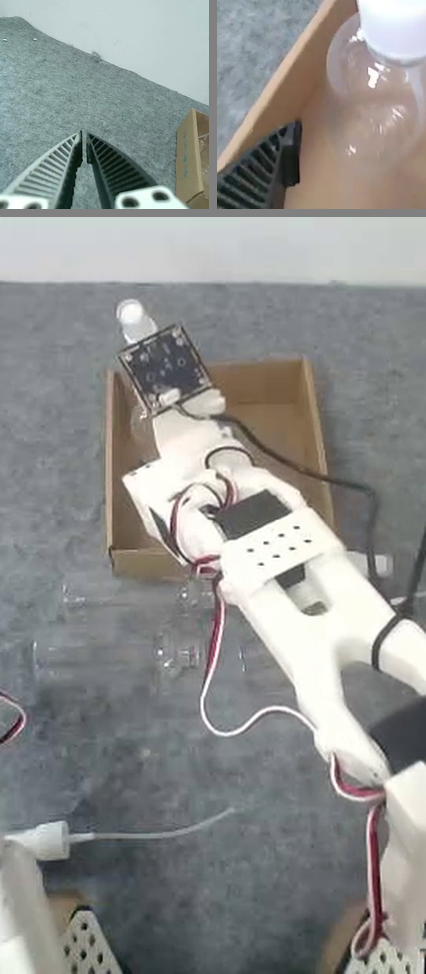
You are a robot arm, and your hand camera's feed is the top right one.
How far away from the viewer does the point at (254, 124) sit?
Somewhere near 165 millimeters.

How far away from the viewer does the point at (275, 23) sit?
Somewhere near 239 millimeters.

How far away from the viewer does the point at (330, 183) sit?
Somewhere near 205 millimeters.

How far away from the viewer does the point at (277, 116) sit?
Somewhere near 185 millimeters.

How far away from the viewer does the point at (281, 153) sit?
Somewhere near 116 millimeters.

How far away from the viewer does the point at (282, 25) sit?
Somewhere near 239 millimeters.

